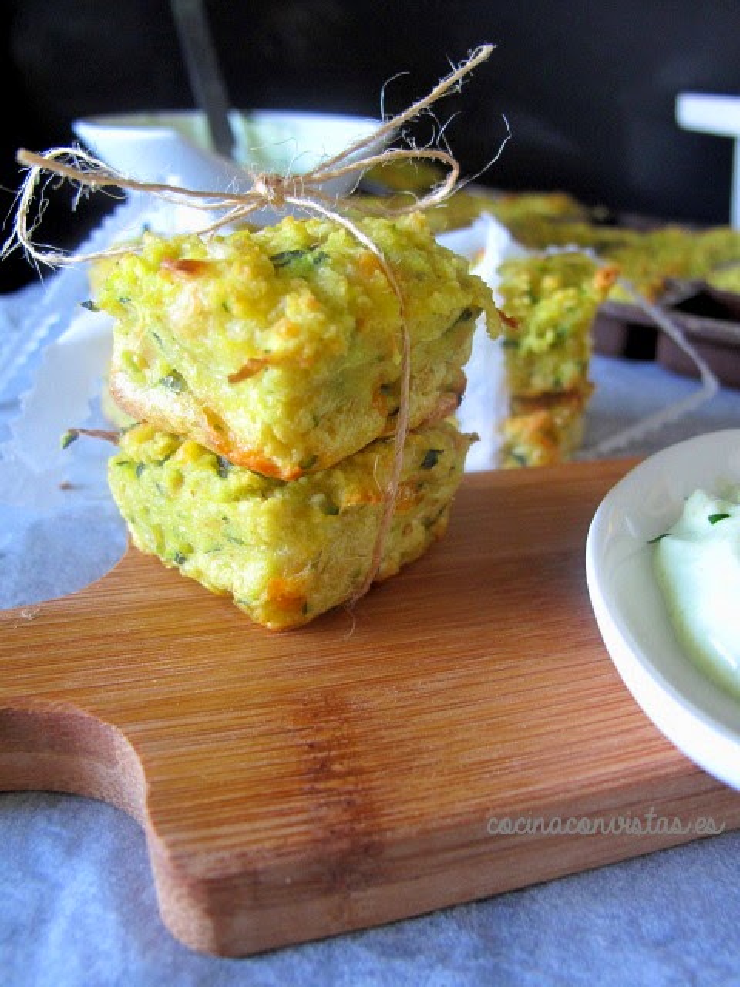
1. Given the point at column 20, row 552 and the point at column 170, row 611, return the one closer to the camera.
point at column 170, row 611
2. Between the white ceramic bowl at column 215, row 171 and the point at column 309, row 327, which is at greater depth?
white ceramic bowl at column 215, row 171
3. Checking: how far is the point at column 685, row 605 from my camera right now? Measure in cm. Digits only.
32
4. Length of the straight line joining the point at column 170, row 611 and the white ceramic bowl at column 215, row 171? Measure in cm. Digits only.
20
